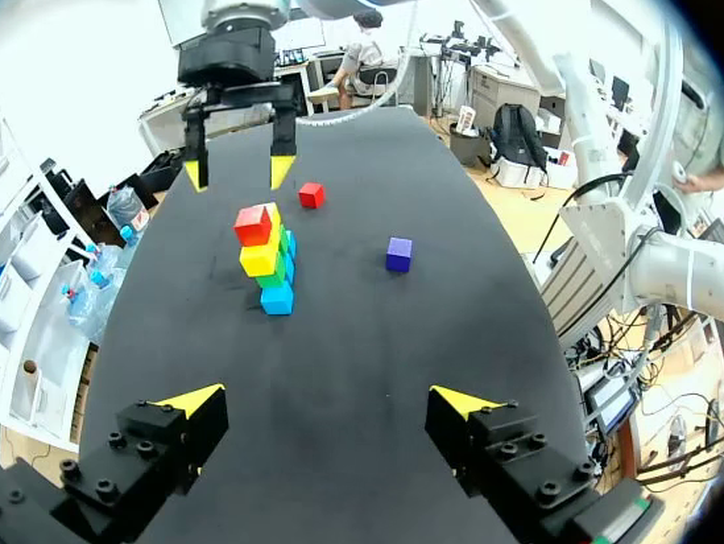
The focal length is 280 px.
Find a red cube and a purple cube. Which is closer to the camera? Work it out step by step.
Red cube: at (252, 226), depth ≈ 26.7 cm
Purple cube: at (398, 255), depth ≈ 33.0 cm
Depths: 26.7 < 33.0
Closer to the camera: red cube
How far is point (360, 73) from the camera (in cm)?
163.1
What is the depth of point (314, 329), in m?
0.323
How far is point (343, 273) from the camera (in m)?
0.364
